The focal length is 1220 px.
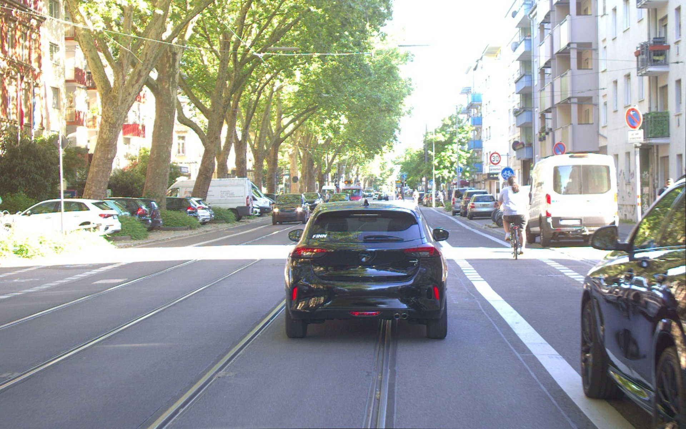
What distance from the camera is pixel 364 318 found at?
11.8m

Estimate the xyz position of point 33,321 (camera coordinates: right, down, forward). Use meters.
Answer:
(-3.76, 1.35, 14.98)

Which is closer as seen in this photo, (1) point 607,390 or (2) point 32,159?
(1) point 607,390

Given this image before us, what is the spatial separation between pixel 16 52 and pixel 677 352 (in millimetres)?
64574

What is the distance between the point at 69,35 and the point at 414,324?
69949 mm

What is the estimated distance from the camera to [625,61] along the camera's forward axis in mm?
57570

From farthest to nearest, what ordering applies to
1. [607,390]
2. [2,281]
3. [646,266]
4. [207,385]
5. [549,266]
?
[549,266] → [2,281] → [207,385] → [607,390] → [646,266]

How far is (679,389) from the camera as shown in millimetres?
6430

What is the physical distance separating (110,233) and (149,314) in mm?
20760

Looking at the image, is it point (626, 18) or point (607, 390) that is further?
point (626, 18)

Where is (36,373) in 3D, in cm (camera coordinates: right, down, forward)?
(-268, 142, 1076)

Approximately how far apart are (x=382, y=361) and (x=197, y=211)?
1754 inches

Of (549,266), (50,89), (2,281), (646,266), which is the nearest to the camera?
(646,266)

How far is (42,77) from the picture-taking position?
235 feet

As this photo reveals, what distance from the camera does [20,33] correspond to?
68274 millimetres

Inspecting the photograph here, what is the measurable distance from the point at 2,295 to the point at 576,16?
5329 centimetres

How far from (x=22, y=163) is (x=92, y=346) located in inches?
1995

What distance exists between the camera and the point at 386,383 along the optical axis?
33.1 feet

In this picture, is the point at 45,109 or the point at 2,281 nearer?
the point at 2,281

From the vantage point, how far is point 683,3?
46.4 metres

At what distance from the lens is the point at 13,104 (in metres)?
66.5

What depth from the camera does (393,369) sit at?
10.8 m

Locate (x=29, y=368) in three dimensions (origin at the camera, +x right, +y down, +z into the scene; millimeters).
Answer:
(-2804, 1416, 11015)
